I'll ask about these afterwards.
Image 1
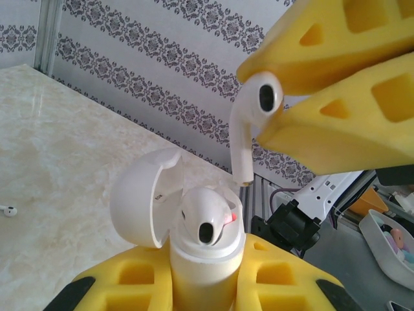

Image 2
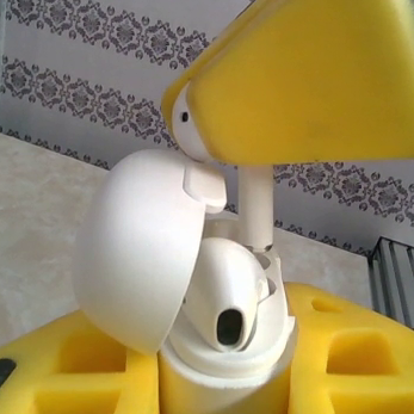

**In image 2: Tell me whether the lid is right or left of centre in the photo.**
left

